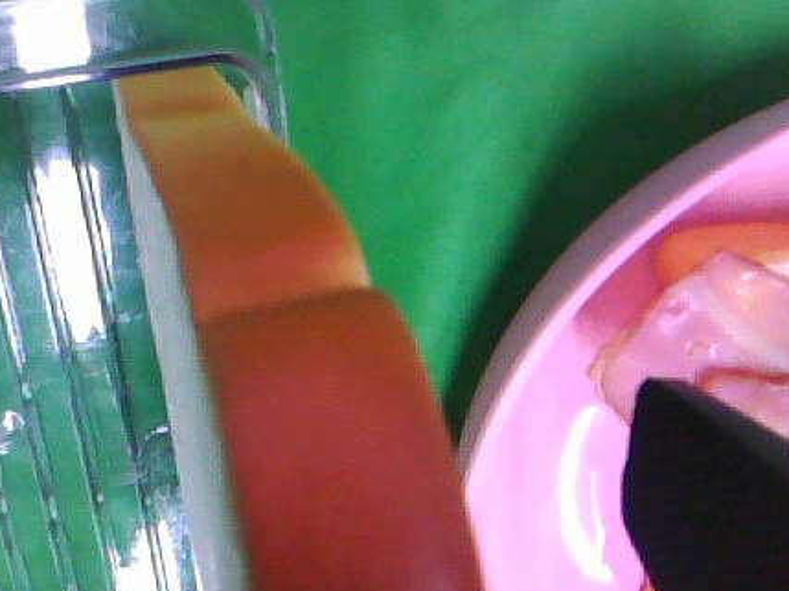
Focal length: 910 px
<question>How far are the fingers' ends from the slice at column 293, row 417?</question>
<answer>That's about 49 mm.</answer>
